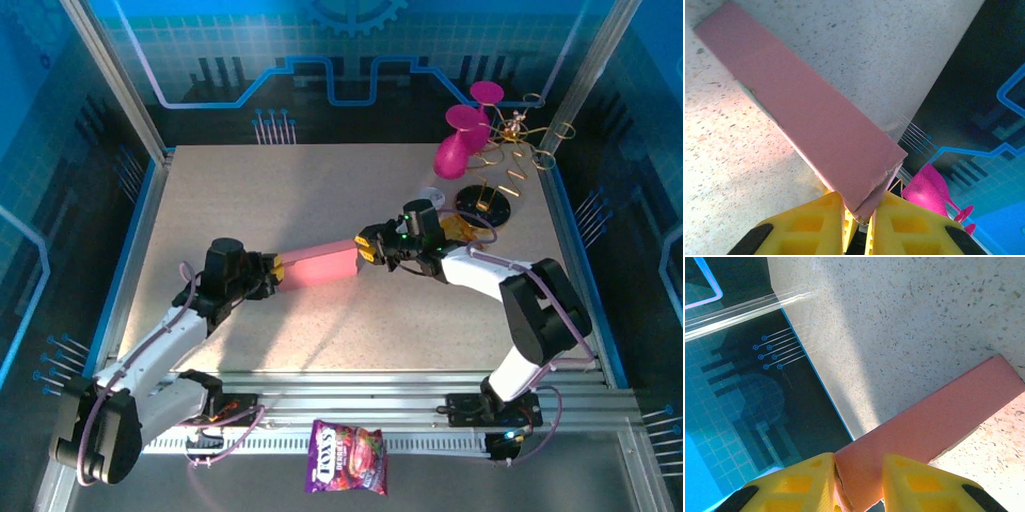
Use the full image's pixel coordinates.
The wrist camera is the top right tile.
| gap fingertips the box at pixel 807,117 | 4 centimeters |
